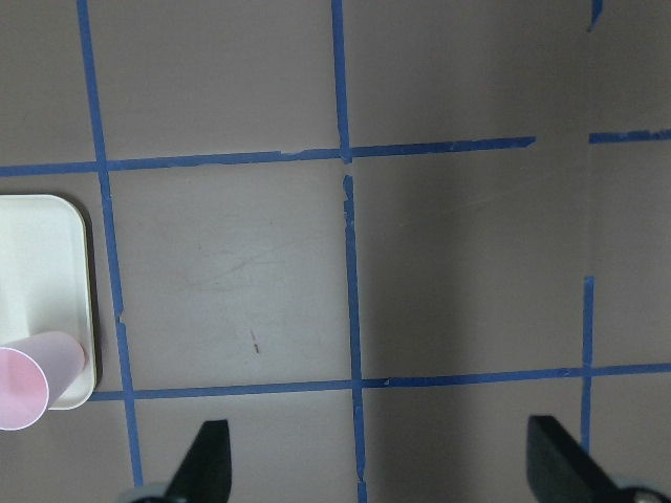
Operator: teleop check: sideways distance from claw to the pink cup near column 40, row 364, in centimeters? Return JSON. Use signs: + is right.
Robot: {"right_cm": -27.7}
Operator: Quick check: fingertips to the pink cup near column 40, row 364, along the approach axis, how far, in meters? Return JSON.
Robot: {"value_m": 0.258}
